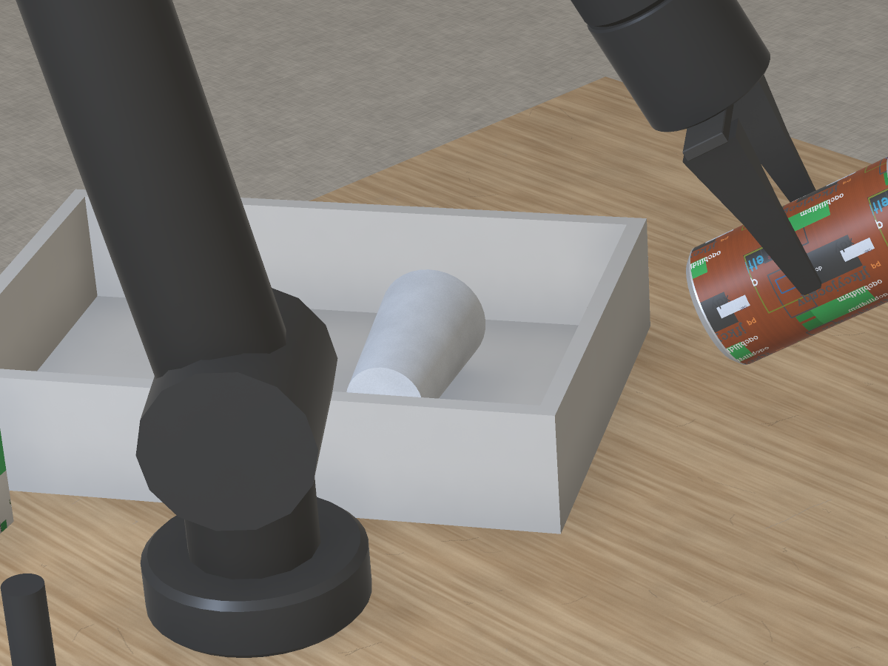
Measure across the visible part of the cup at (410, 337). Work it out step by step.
Physical size ~ 6.2 cm
Opposite edges: (373, 323), (468, 360)
Size in the image = sqrt((468 - 373)**2 + (360 - 323)**2) = 102 px
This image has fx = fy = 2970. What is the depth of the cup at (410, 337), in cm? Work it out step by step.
Distance = focal length * physical size / size in the image = 2970 * 6.2 / 102 = 180.5 cm
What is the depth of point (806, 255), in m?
1.463
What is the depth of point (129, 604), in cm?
162.1
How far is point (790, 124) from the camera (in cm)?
443.6
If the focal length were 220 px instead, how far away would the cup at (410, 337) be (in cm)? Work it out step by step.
Distance = focal length * physical size / size in the image = 220 * 6.2 / 102 = 13.4 cm
